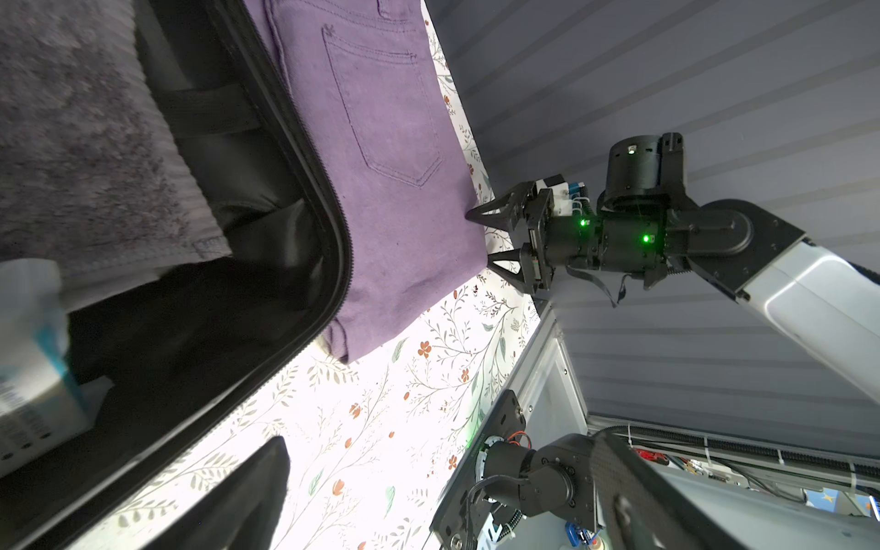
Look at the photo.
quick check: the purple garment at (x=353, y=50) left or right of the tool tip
My answer: left.
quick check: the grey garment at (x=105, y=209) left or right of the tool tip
My answer: left.
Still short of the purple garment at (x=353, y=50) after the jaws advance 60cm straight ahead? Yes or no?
no
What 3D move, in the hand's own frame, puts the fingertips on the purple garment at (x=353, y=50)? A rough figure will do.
You'd move 8cm to the left, 14cm up and 30cm forward.
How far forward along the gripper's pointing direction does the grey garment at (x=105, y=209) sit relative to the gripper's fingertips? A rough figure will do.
Approx. 7cm.
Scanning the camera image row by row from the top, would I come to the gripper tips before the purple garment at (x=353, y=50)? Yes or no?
No.
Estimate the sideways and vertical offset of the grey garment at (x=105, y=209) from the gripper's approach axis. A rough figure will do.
The sideways and vertical offset from the gripper's axis to the grey garment at (x=105, y=209) is 14cm to the left and 5cm up.
